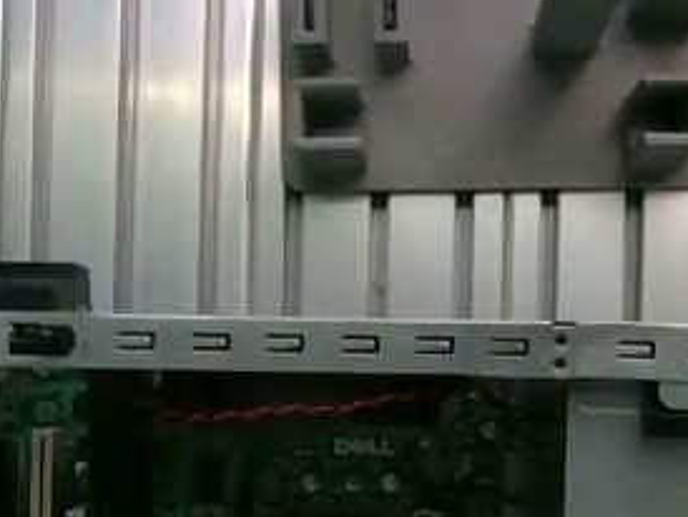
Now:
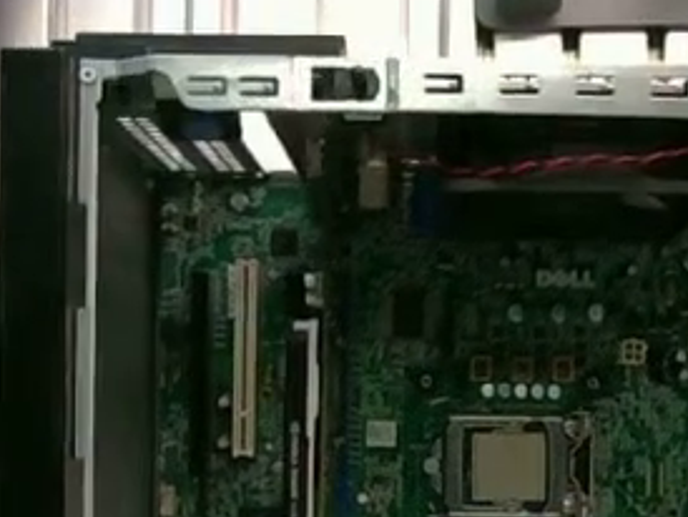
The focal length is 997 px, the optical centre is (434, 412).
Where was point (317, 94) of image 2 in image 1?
[13, 349]
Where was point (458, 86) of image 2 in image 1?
[150, 343]
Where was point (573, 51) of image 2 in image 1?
[382, 212]
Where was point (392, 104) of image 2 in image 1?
[85, 360]
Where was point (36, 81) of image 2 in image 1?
out of view
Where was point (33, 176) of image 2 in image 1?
out of view
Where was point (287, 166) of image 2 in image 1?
hidden
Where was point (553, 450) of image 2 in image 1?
out of view
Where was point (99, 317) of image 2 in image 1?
out of view
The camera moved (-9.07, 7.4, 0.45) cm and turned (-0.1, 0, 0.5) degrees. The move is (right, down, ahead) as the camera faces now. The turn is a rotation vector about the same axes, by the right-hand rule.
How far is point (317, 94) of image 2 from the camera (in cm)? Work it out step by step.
In image 1: (13, 349)
Lens distortion: small
With the camera's turn undone = (13, 349) rotated by (0.1, 0, -0.5) degrees = (12, 351)
Disparity in x = 12 - 317 = -305 px
Pixels from centre = 12 - 434 = -422 px
Depth = (focal length · move right - pixels from centre · move ahead) / disparity = (997 · (-9.07) - (-422) · 0.45) / (-305) = (-9042.79 - (-189.9)) / (-305) = -8852.89 / (-305) = 29.0 cm
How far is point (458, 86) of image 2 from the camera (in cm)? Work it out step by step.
In image 1: (150, 343)
Lens distortion: small
With the camera's turn undone = (150, 343) rotated by (0.1, 0, -0.5) degrees = (149, 344)
Disparity in x = 149 - 458 = -309 px
Pixels from centre = 149 - 434 = -285 px
Depth = (focal length · move right - pixels from centre · move ahead) / disparity = (997 · (-9.07) - (-285) · 0.45) / (-309) = (-9042.79 - (-128.25)) / (-309) = -8914.54 / (-309) = 28.8 cm
